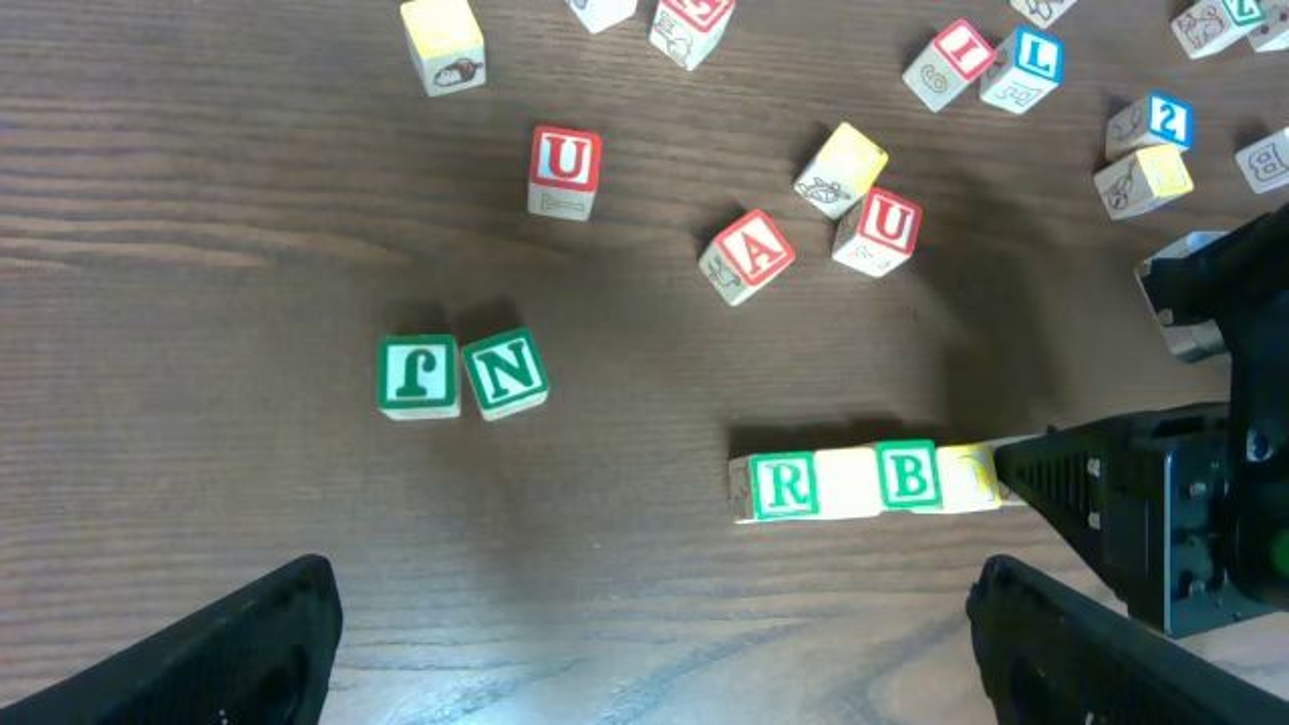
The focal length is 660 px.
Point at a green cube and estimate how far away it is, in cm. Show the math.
Location: (417, 381)
Opposite edges: (378, 379), (459, 376)
Span in pixels = sqrt((459 - 378)**2 + (379 - 376)**2) = 81 px
True span ~ 3.1 cm
Distance from the camera = focal length * true span / span in pixels = 660 * 3.1 / 81 = 25.3 cm
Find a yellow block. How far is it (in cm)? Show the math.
Location: (852, 154)
Opposite edges: (830, 141), (877, 176)
Span in pixels = sqrt((877 - 830)**2 + (176 - 141)**2) = 59 px
True span ~ 2.9 cm
Distance from the camera = focal length * true span / span in pixels = 660 * 2.9 / 59 = 32.4 cm
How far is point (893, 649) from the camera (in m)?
0.306
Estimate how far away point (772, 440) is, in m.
0.317
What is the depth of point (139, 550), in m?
0.255
